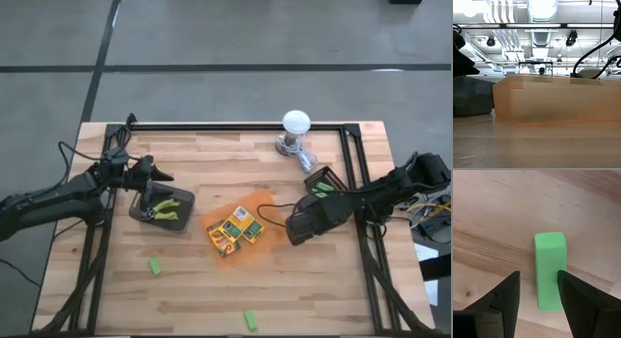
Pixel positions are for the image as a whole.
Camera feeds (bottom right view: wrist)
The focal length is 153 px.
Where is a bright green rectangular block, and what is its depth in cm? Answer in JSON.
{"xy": [549, 271], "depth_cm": 10.8}
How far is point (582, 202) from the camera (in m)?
0.105
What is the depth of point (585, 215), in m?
0.108
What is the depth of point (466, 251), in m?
0.111
